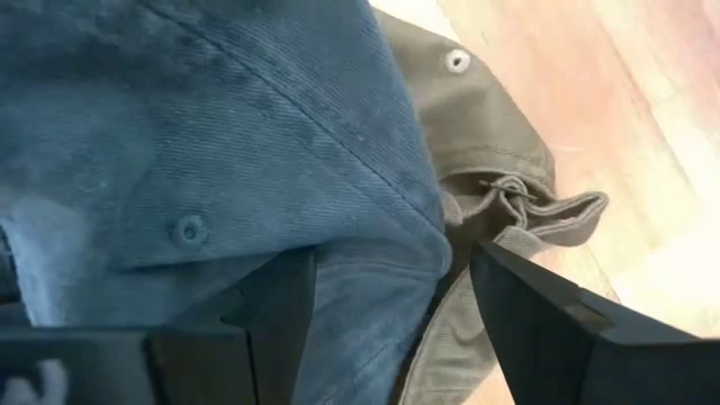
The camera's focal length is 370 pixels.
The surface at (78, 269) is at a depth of 0.09 metres.
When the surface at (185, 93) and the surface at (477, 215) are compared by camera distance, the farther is the surface at (477, 215).
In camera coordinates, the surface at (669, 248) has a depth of 0.15 metres.
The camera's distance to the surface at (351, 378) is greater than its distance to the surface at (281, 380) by 0.03 metres.
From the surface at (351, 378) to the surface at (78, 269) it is 0.08 metres.
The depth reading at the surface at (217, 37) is 0.07 metres.
